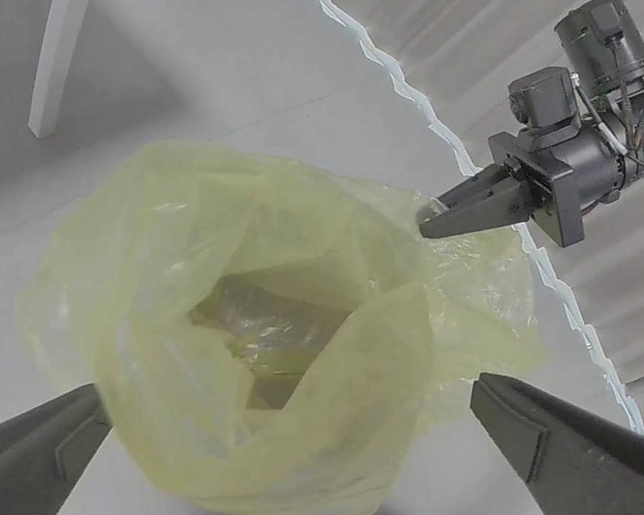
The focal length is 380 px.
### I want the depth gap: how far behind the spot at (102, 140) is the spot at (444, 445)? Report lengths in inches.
7.2 inches

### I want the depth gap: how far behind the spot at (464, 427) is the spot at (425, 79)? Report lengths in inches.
23.1 inches

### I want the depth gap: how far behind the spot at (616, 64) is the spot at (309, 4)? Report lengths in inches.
38.1 inches

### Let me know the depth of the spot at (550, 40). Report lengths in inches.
39.5 inches

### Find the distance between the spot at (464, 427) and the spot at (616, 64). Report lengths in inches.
25.8 inches

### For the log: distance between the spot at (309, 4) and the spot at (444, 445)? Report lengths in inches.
53.3 inches

